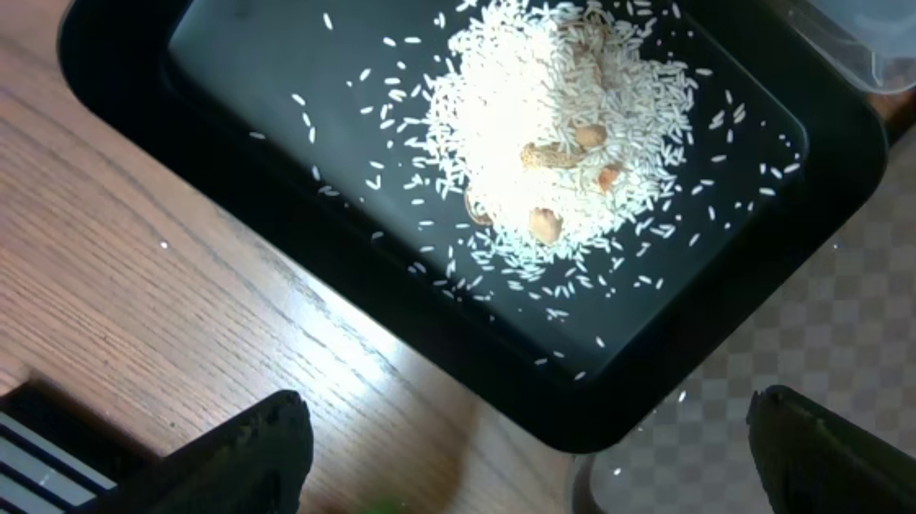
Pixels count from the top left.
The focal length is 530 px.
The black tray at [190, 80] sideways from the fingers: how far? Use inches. left 5.8
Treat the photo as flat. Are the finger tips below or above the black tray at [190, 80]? below
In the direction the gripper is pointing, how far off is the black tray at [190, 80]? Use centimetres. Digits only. 16.5
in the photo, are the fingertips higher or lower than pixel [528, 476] higher
